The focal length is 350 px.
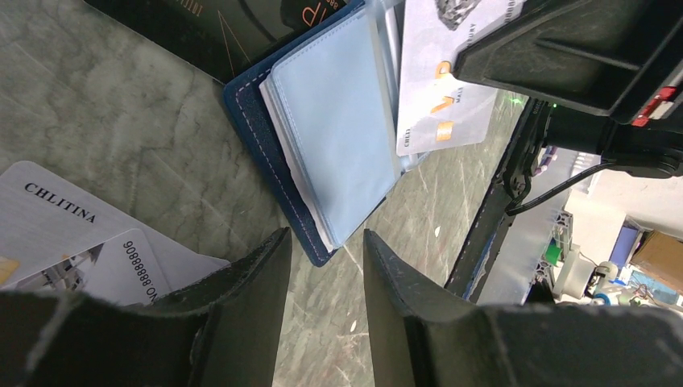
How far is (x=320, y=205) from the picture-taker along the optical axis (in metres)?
0.16

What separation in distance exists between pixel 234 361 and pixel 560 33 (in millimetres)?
181

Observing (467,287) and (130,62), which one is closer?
(130,62)

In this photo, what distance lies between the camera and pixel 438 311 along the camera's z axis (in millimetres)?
67

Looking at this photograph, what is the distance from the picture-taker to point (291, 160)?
0.445 feet

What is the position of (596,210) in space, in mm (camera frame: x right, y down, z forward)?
(1580, 89, 2125)

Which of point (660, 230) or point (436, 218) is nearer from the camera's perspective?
point (436, 218)

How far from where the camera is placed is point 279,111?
12.3cm

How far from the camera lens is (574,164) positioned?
701mm

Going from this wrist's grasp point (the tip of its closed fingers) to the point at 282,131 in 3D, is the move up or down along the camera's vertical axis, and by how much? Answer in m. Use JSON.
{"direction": "up", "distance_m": 0.041}

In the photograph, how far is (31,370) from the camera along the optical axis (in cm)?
3.0

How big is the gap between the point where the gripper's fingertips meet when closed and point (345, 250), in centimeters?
5.1

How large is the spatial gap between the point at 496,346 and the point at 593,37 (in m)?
0.18

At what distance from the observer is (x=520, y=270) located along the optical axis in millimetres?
611

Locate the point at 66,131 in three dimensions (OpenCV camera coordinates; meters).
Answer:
(-0.071, -0.017, 0.089)

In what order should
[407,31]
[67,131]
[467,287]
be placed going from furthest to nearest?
[467,287]
[407,31]
[67,131]

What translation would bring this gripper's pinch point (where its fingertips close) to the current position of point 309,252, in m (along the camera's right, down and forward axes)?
(-0.009, 0.010, 0.019)

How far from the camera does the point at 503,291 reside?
21.59 inches

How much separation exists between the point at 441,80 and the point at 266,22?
8.9cm

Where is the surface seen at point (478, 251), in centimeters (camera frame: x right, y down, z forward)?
(15.2, 6.2, 38.3)

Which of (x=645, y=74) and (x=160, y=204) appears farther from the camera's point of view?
(x=645, y=74)

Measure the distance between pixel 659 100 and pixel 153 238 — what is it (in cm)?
21.9

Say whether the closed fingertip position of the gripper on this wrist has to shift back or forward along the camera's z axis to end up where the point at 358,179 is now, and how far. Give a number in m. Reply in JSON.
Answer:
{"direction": "forward", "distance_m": 0.021}

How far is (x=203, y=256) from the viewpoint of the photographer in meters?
0.13

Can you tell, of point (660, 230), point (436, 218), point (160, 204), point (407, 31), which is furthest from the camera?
point (660, 230)

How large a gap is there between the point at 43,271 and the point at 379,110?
0.14m

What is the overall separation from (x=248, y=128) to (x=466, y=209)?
252 mm
